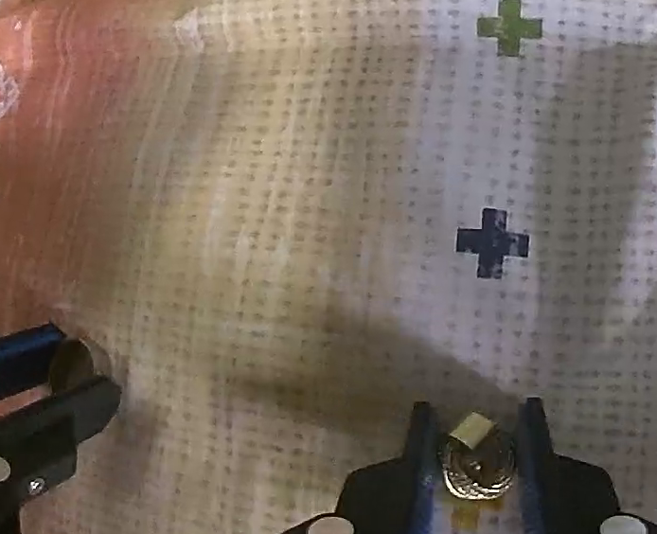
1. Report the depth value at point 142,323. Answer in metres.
The depth is 0.153 m.
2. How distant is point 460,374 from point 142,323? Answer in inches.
Just about 3.4 in.
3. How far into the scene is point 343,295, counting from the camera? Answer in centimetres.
13.6 cm, roughly.
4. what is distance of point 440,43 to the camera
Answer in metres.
I'd say 0.144 m.
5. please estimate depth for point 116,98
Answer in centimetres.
It's 17.7 cm away.
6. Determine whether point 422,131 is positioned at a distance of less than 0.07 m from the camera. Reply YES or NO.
NO
